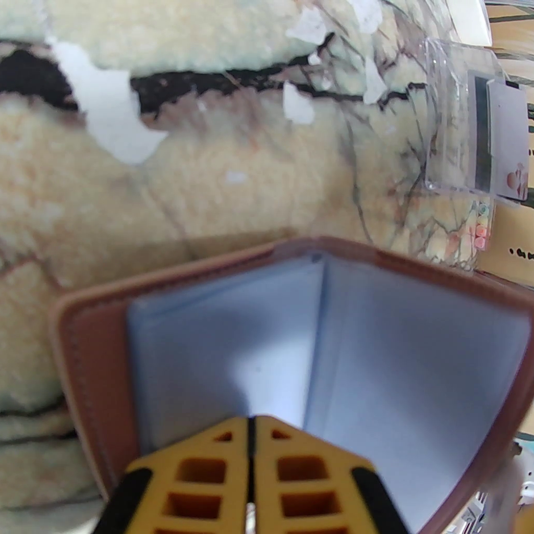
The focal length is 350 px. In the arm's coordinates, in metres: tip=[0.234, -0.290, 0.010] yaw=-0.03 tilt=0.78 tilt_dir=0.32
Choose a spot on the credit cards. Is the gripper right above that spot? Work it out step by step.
Credit cards: pixel (506, 141)
Going straight down, the gripper lands at: (218, 408)
Error right in the image: about 0.213 m
Error up in the image: about 0.107 m
Image right, in the arm's axes = (cos(yaw), sin(yaw)) = (cos(-0.03), sin(-0.03)) = (1.000, -0.030)
Image up, in the arm's axes = (-sin(yaw), cos(yaw)) = (0.030, 1.000)
Move = error right * image right + error up * image up = 0.213 * (1.000, -0.030) + 0.107 * (0.030, 1.000) = (0.216, 0.101) m
Target = tip + move = (0.234, -0.290) + (0.216, 0.101) = (0.450, -0.189) m
Distance to move = sqrt(0.216^2 + 0.101^2) = 0.238 m
Lined up (within 0.02 m)? 0.238 >= 0.02, so no
